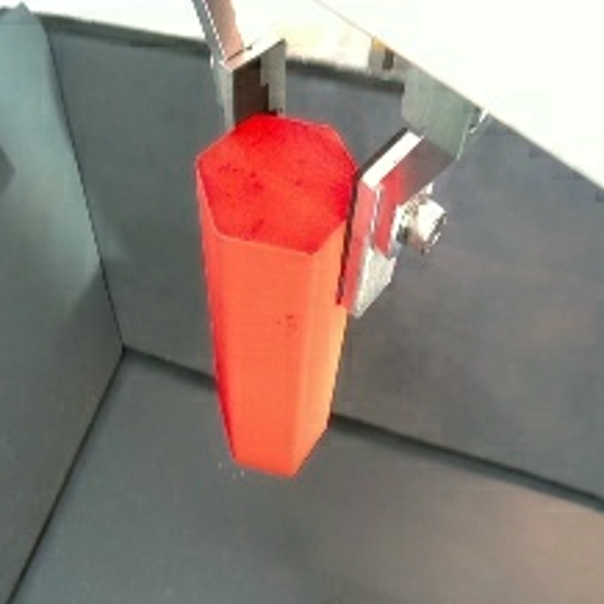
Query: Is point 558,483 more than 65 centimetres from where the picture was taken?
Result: No.
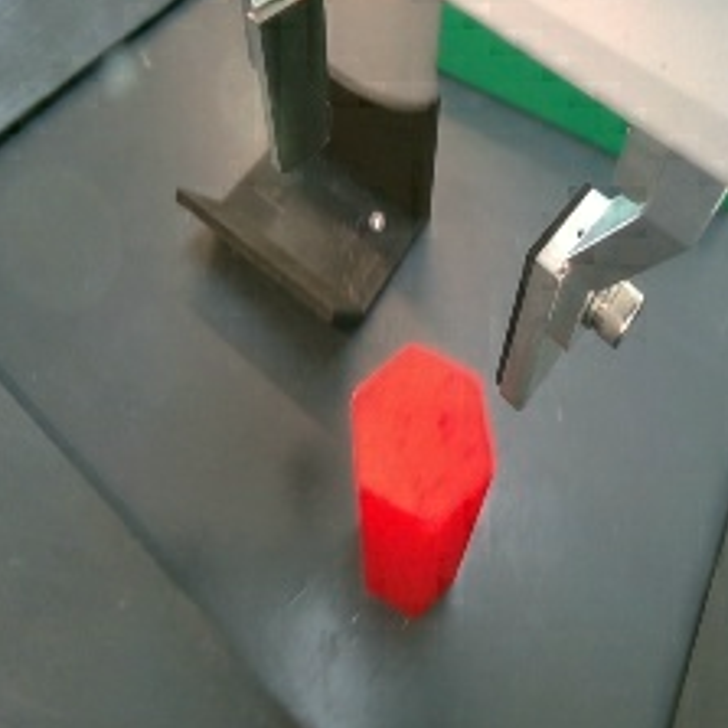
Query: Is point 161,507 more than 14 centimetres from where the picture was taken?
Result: Yes.
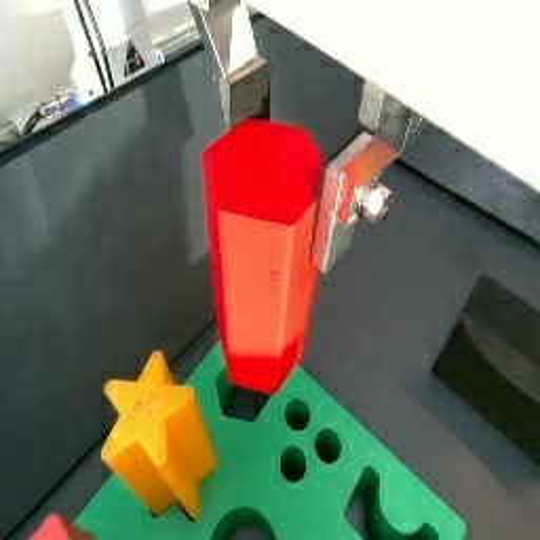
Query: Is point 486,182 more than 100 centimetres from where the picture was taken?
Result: No.
